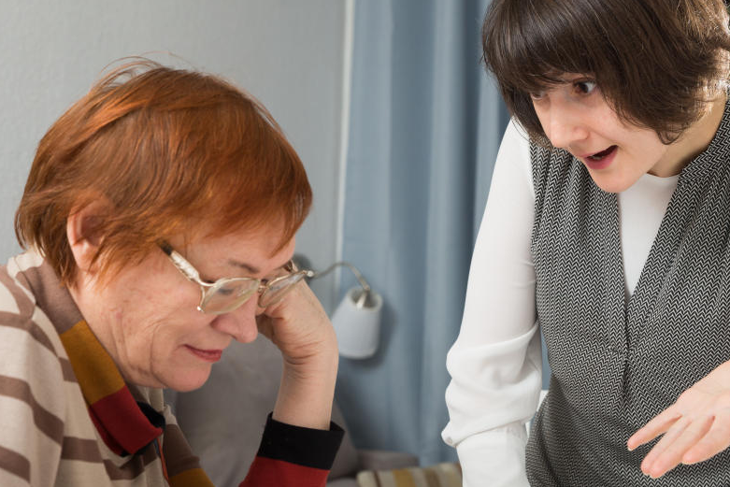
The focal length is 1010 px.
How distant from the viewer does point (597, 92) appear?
1.05 meters

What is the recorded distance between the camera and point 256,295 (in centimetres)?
89

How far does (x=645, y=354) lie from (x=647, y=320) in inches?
1.7

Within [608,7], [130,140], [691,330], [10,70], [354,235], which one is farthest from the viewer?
[354,235]

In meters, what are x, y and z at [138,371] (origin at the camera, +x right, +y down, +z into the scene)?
(-0.20, 0.11, 0.89)

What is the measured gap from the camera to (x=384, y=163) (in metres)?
3.24

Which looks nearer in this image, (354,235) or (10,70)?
(10,70)

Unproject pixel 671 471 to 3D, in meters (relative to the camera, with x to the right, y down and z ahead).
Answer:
(0.38, 0.29, 1.25)

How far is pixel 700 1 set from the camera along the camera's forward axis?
1074 mm

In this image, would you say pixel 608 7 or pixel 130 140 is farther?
pixel 608 7

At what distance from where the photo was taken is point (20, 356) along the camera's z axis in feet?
2.35

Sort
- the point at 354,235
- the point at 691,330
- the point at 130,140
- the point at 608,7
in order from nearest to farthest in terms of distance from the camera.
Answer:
1. the point at 130,140
2. the point at 608,7
3. the point at 691,330
4. the point at 354,235

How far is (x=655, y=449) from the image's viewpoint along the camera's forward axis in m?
0.89

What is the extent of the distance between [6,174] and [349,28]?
4.86ft

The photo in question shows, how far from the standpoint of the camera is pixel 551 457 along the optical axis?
1376 mm

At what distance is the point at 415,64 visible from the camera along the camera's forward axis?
321 cm

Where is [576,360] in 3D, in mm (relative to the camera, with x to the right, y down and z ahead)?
(270, 149, 1280)

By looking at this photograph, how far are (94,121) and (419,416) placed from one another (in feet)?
7.89

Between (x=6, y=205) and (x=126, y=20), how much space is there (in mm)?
602

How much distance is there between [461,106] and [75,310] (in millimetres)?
2362

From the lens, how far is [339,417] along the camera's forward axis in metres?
2.89

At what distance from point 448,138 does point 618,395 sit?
1.89 m

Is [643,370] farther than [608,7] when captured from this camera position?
Yes
